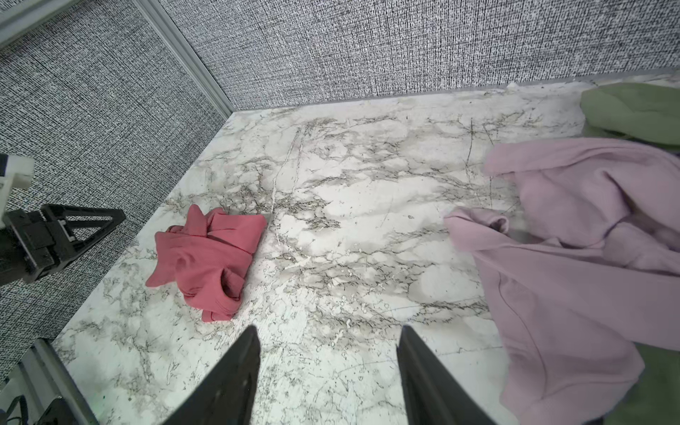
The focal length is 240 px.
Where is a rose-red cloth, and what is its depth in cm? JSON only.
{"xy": [209, 257], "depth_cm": 39.3}
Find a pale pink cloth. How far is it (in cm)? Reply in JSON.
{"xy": [571, 239], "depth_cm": 22.7}
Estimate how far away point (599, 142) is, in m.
0.21
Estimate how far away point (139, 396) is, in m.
0.36
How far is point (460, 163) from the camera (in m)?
0.38
